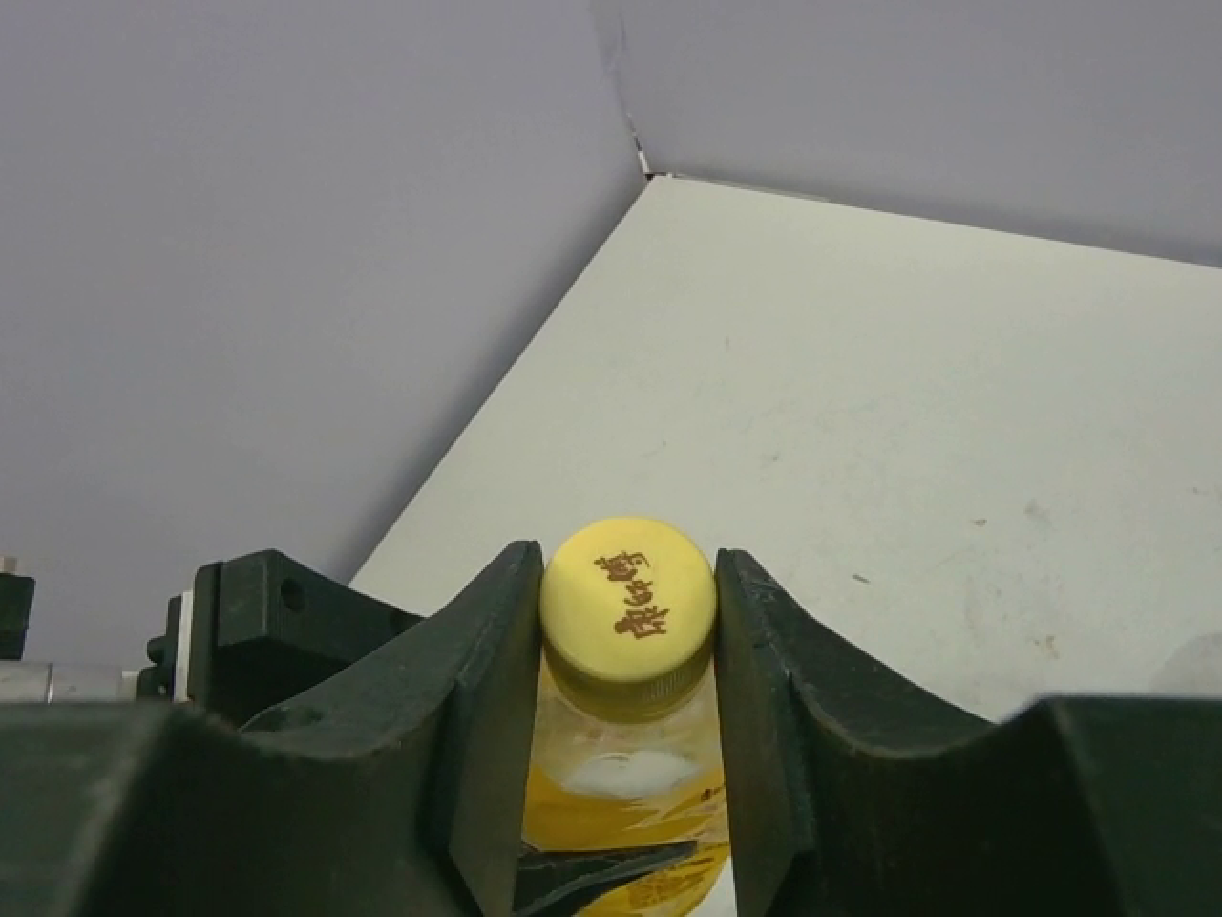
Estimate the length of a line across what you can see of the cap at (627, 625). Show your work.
True size ≈ 3.3 cm
Edges: (627, 518), (627, 721)
Size in pixels = 721 - 518 = 203 px
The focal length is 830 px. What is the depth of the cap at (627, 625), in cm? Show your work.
Distance from the camera = focal length * true size / size in pixels = 830 * 3.3 / 203 = 13.5 cm
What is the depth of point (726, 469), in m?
0.672
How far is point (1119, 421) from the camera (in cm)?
59.6
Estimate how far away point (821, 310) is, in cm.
73.4
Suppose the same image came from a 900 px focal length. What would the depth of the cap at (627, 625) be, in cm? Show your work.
Distance from the camera = focal length * true size / size in pixels = 900 * 3.3 / 203 = 14.6 cm
